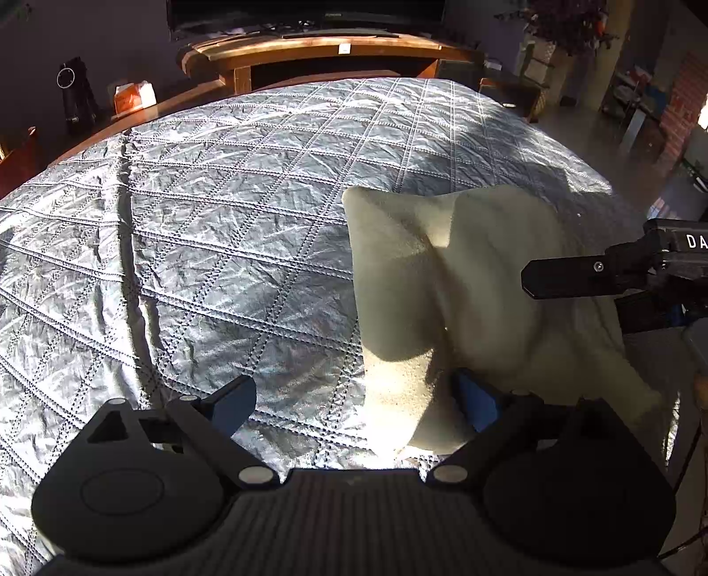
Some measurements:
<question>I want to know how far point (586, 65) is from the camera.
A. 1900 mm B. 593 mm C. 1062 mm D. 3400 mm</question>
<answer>A</answer>
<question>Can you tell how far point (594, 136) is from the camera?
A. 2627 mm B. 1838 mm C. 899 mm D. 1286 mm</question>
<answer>B</answer>
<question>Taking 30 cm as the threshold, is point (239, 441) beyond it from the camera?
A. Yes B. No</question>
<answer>B</answer>
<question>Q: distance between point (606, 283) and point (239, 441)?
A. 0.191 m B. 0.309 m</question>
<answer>A</answer>
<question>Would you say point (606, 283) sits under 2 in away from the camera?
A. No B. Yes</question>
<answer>A</answer>
